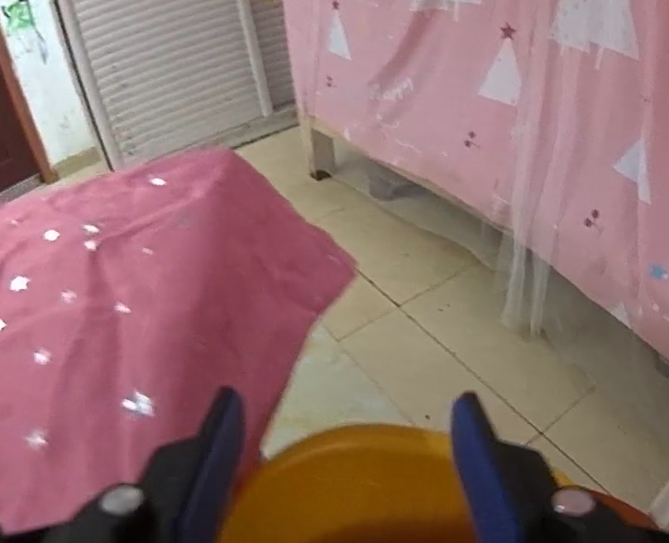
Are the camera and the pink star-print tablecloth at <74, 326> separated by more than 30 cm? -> No.
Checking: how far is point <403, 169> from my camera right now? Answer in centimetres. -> 133.6 cm.
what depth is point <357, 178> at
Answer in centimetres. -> 181.7 cm.
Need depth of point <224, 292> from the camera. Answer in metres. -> 0.266 m.
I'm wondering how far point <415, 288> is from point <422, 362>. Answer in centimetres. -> 24.9 cm.
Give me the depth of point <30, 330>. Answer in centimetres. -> 23.6 cm.
